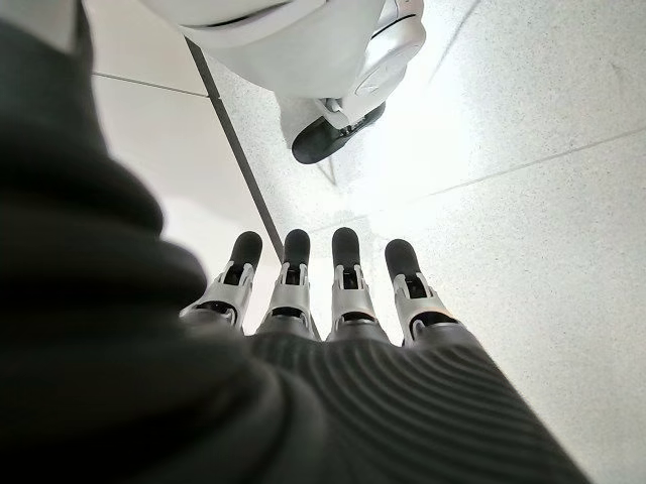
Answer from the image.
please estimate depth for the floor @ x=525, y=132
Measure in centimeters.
48.2
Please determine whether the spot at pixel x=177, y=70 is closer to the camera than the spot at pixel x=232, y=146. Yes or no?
Yes
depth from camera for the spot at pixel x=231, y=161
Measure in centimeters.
53.3
